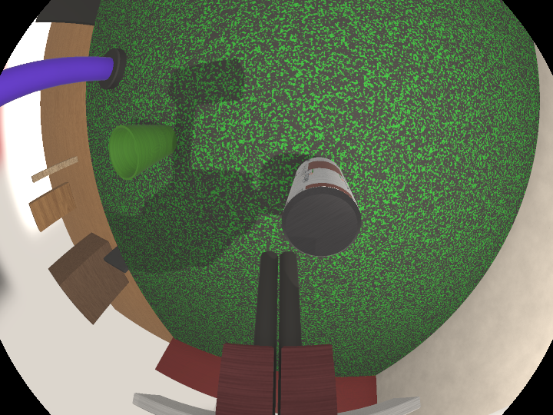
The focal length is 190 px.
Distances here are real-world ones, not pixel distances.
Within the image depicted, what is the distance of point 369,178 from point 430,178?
0.103m

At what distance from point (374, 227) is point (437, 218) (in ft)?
0.395

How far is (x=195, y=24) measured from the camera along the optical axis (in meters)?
0.173

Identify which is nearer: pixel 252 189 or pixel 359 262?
pixel 252 189

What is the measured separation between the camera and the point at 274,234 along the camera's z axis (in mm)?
308

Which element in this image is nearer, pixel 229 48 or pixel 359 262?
pixel 229 48

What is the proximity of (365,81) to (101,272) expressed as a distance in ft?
9.699

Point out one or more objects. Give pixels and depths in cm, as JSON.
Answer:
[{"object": "cup", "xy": [147, 144], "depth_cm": 19.5}, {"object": "can", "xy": [320, 210], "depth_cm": 14.0}]

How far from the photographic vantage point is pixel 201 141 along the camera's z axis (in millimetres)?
259

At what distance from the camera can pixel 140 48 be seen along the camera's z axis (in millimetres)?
194

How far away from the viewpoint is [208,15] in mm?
165

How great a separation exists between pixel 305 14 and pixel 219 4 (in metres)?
0.130

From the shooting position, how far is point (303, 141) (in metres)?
0.235

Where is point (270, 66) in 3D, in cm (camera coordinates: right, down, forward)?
(-0.7, -18.0, 19.7)

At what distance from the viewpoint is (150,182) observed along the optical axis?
1.024 feet

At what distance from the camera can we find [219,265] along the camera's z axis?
1.212 ft

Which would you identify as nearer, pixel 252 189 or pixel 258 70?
pixel 258 70

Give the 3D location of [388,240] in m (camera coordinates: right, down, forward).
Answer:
(0.183, 0.054, 0.273)
